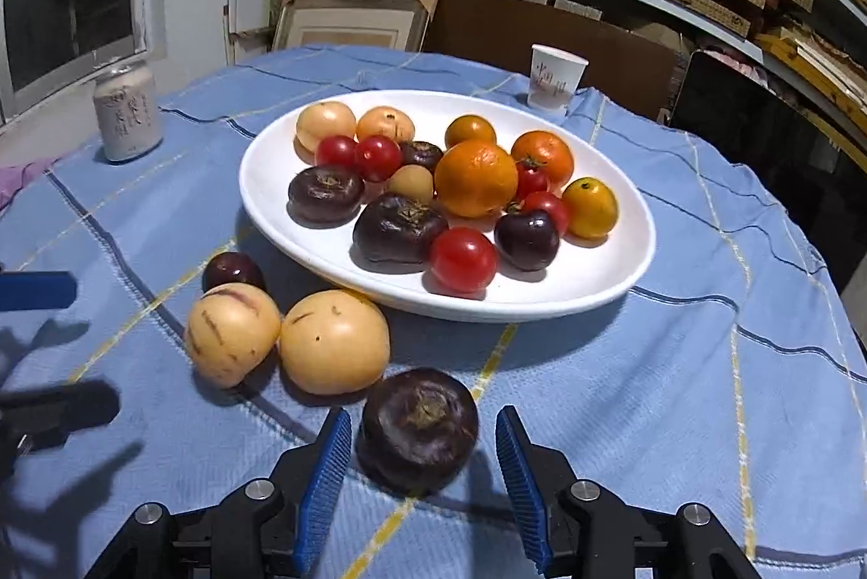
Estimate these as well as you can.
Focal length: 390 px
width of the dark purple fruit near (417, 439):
3.8 cm
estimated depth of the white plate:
19.4 cm
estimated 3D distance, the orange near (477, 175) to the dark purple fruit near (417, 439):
13.8 cm
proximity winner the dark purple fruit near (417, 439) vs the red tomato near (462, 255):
The dark purple fruit
